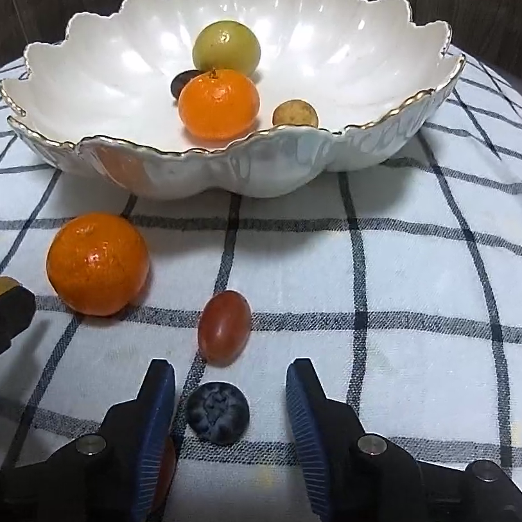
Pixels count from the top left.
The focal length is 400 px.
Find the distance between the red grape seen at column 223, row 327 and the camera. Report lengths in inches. 5.6 in
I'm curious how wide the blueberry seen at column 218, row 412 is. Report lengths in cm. 2.1 cm
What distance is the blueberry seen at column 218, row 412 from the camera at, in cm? 12.1 cm
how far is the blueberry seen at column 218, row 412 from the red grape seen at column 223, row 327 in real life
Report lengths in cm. 3.2 cm
